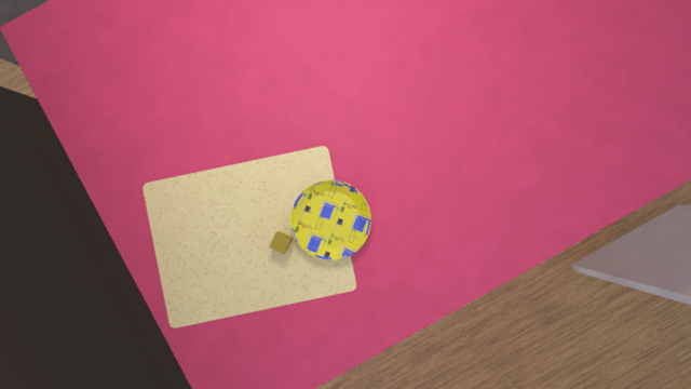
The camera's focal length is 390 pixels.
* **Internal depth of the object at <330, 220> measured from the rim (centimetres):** 2.0 cm
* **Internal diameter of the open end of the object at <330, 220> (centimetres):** 17.2 cm
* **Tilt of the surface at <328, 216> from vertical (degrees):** 90°
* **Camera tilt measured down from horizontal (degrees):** 89°
